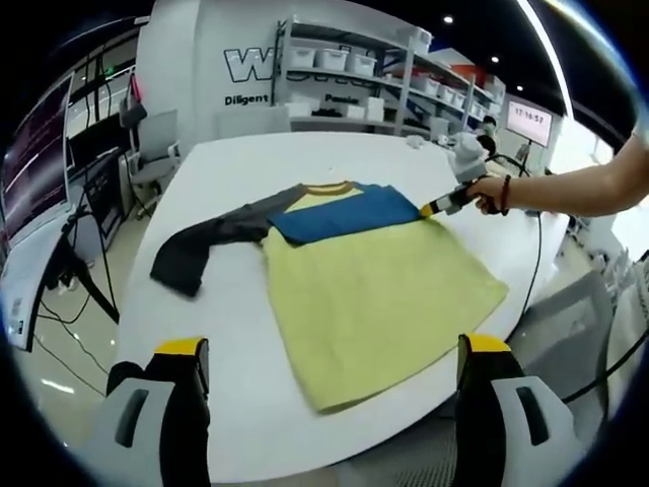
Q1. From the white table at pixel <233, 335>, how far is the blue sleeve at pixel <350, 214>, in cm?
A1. 29.3

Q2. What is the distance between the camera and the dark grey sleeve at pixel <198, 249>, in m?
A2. 0.299

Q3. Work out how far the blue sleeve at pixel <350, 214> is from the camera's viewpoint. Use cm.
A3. 40.7

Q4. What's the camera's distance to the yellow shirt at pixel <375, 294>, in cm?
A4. 27.4

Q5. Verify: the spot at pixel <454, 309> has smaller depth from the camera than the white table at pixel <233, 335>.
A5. No

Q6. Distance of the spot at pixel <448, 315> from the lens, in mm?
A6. 251

